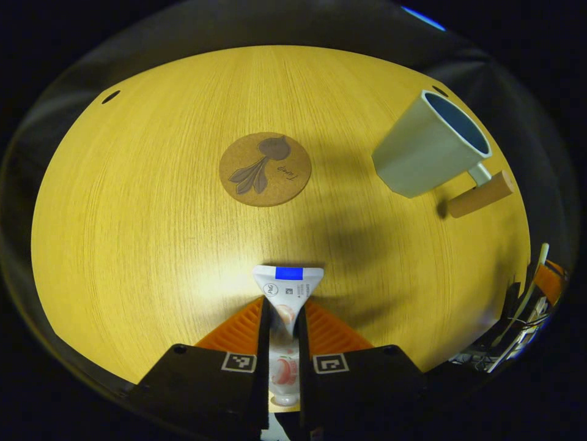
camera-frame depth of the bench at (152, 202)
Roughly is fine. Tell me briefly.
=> Depth: 16 centimetres.
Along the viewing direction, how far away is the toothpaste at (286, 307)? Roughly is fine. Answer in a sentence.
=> I'd say 12 centimetres.
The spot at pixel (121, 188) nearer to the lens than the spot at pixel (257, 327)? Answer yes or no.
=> No
